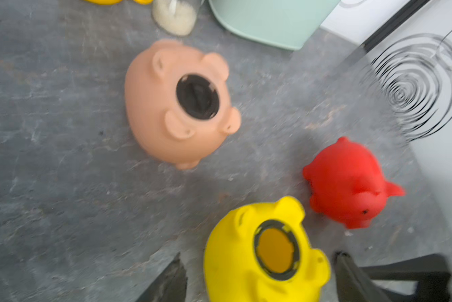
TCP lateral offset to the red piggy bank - Right: 0.12 meters
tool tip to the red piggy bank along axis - 0.18 meters
